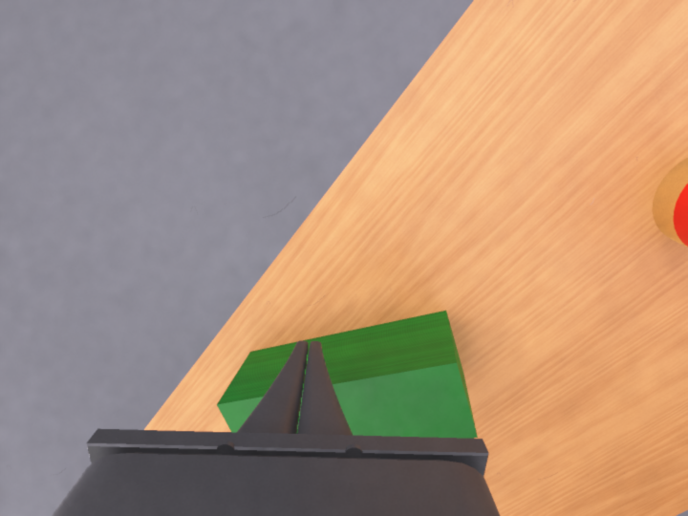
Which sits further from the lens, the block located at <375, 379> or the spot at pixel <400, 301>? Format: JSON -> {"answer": "spot at pixel <400, 301>"}
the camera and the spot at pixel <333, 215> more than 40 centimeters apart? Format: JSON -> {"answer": false}
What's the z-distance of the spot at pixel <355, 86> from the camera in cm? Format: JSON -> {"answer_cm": 17.4}
